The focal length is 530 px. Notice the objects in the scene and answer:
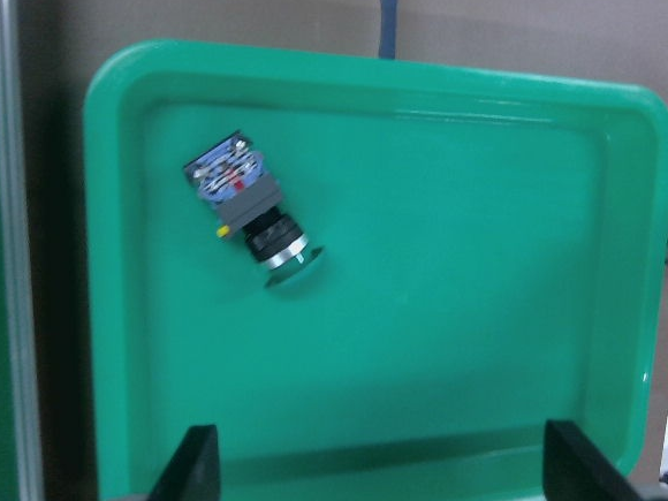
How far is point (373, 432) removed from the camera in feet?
1.06

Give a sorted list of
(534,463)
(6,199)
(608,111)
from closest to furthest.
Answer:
(6,199) < (608,111) < (534,463)

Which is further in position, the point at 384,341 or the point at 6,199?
the point at 384,341

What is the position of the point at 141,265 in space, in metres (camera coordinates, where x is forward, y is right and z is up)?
(0.268, -0.096, -0.007)

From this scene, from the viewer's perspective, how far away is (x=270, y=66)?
247 mm

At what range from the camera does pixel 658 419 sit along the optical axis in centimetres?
38.1

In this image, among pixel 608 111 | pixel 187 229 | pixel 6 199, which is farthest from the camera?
pixel 608 111

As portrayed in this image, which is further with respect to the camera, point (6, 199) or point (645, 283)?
point (645, 283)

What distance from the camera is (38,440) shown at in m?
0.21

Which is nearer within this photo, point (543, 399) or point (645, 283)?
point (645, 283)

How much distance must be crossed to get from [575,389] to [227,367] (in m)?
0.23

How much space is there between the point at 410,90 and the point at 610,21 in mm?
157

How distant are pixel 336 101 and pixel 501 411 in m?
0.22

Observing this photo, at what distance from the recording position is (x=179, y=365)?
0.943 feet

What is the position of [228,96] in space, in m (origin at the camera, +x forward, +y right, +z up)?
(0.266, -0.053, 0.077)

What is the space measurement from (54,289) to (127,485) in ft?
0.34

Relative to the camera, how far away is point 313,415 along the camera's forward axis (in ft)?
1.02

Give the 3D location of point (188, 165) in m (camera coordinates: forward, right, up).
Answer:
(0.249, -0.068, 0.040)

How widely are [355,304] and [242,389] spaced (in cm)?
7.9

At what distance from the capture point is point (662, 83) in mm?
341

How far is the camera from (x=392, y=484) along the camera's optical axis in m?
0.32

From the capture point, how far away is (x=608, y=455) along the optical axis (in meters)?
0.35

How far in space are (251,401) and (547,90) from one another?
0.24m
